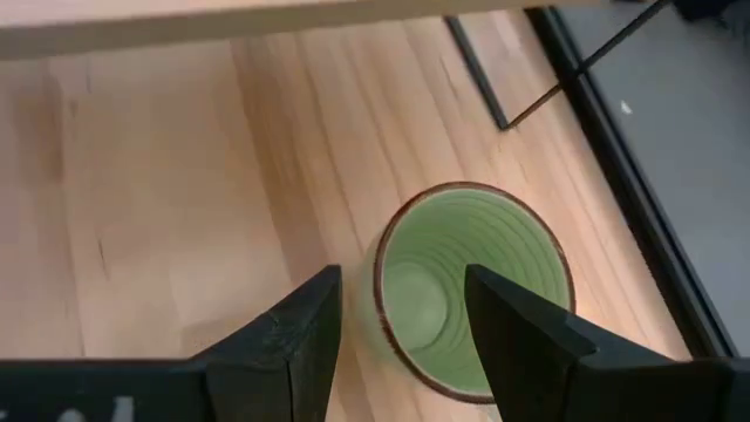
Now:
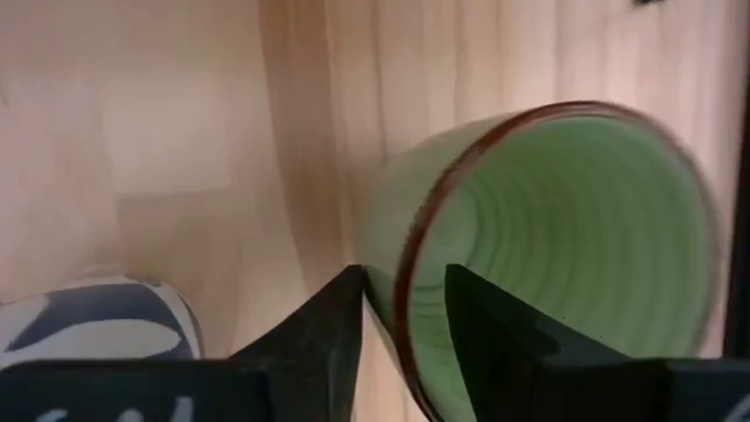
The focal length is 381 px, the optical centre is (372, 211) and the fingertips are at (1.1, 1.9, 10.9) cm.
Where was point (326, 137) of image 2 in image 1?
[323, 258]
